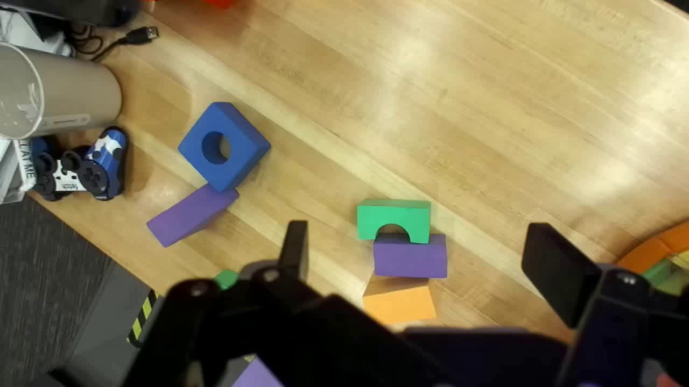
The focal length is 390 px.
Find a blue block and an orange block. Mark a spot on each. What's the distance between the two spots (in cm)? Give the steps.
Blue block: pixel (221, 122), depth ≈ 44.8 cm
Orange block: pixel (398, 301), depth ≈ 44.0 cm
Difference across the image ≈ 28.3 cm
Depth difference = 44.8 - 44.0 = 0.8 cm
Distance = √(difference across the image² + depth difference²) = √(28.3² + 0.8²) = 28.3 cm
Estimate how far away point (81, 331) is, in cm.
200.0
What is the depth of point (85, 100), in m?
0.45
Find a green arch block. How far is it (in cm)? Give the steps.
Pixel: (379, 211)
Edges: (357, 219), (429, 222)
Size in the image = √((429 - 357)² + (222 - 219)²) = 72 px
Real size ≈ 7.7 cm
Distance from the camera = focal length · real size / size in the image = 390 · 7.7 / 72 = 41.7 cm
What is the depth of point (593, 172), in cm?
39.5
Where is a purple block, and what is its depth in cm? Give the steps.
Pixel: (405, 258)
Edges: (373, 254), (446, 256)
Size in the image = √((446 - 373)² + (256 - 254)²) = 73 px
Real size ≈ 7.8 cm
Distance from the camera = focal length · real size / size in the image = 390 · 7.8 / 73 = 41.7 cm
